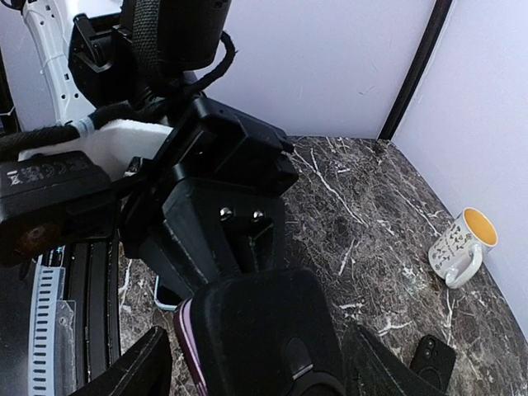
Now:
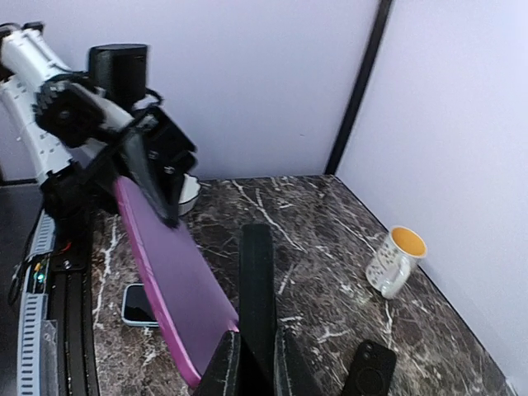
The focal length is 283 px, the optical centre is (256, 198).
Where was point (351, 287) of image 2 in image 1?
[413, 271]
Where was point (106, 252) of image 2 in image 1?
hidden
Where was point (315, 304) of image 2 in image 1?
[377, 288]
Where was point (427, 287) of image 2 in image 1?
[485, 277]
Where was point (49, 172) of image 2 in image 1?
[69, 123]
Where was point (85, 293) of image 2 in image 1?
[110, 266]
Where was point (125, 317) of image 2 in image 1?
[158, 299]
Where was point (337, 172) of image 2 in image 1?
[393, 138]
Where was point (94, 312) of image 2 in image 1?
[120, 291]
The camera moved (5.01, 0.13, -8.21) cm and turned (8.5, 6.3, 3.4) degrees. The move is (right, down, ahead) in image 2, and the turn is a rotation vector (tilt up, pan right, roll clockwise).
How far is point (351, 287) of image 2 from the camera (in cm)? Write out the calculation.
In image 1: (413, 271)
Lens distortion: too large to triangulate
Estimated depth ≈ 52.5 cm
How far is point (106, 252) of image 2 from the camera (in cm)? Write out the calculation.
In image 1: hidden, so can't triangulate
Estimated depth ≈ 46.9 cm
